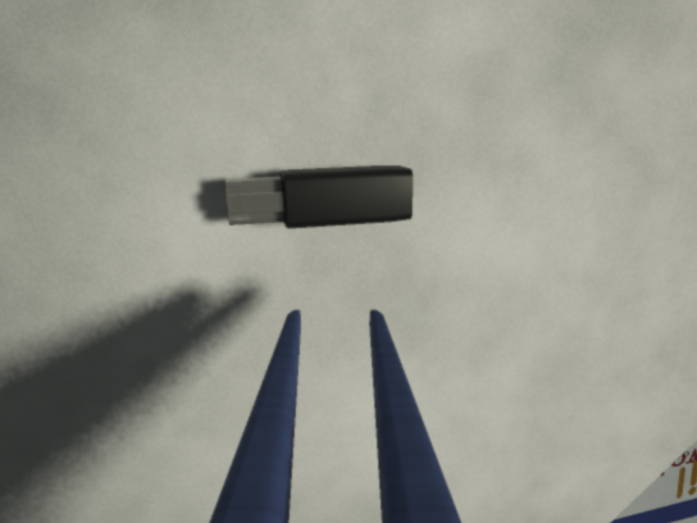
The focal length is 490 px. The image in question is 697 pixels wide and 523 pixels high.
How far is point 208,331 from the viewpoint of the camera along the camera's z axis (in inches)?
5.84

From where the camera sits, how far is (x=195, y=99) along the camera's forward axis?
130mm

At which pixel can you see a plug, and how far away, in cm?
[323,196], 13.0 cm

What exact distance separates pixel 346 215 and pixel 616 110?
0.09 metres

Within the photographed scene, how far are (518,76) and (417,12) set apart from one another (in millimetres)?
35

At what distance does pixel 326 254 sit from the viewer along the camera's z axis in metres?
0.15

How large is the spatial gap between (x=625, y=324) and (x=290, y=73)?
5.70 inches

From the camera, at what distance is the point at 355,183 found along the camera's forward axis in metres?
0.13

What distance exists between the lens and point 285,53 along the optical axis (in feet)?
0.43

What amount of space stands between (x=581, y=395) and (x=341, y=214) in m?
0.12

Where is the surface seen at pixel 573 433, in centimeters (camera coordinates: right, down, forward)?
(8.6, 6.6, 18.8)

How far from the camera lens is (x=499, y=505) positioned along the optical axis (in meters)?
0.19

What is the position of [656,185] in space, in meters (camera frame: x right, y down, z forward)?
(0.102, -0.025, 0.165)

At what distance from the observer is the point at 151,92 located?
12.8 cm

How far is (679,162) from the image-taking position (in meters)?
0.17
